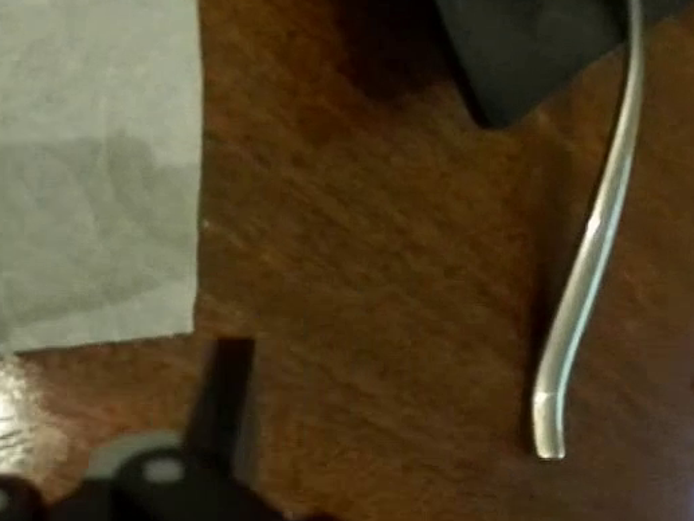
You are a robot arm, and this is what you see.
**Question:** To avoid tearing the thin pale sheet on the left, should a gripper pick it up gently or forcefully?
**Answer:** Gently

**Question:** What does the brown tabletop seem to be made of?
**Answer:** It seems to be made of polished wood.

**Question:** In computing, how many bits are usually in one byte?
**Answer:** Eight bits

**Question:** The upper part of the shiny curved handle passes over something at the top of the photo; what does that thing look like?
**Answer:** A black, flat object with an angled corner

**Question:** Can you tell me which is farther away, the silver spoon @ x=600, y=211 or the spot @ x=526, y=55?
**Answer:** The silver spoon.

